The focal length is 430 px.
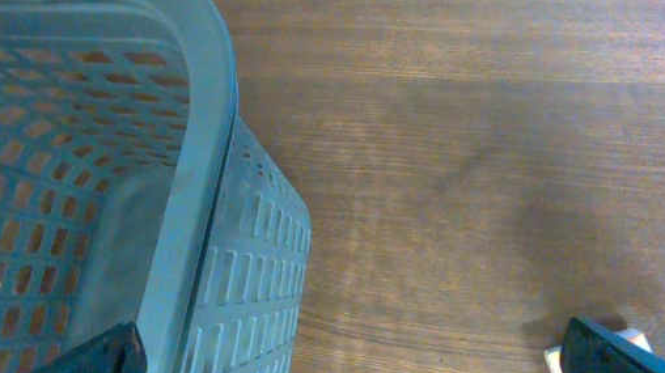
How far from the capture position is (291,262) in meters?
0.350

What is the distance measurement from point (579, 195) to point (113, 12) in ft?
1.250

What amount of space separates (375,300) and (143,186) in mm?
274

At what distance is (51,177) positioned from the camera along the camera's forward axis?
38.3 cm

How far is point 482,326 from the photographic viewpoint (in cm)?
37.1

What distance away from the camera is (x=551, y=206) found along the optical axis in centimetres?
38.0

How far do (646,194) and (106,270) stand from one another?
0.529 m

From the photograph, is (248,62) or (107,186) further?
(248,62)

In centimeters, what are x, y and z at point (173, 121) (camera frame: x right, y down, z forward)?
(-12.3, -5.1, 33.8)

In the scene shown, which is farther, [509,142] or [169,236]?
[509,142]

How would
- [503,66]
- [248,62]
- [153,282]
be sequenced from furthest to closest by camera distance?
1. [248,62]
2. [503,66]
3. [153,282]

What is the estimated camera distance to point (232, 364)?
23.4 cm

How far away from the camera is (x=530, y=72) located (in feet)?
1.365

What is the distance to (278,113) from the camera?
47.8 cm

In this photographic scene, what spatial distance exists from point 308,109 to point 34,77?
9.86 inches

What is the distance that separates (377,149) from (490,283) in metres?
0.170

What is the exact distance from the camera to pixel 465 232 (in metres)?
0.395

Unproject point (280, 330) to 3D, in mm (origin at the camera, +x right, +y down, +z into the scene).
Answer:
(-41, 116, 342)

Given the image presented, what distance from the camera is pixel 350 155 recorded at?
0.444m

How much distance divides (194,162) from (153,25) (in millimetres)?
79

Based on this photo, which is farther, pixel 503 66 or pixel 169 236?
pixel 503 66

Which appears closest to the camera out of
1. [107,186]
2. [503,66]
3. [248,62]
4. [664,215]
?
[664,215]

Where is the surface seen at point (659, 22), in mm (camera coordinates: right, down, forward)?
(318, -160, 395)
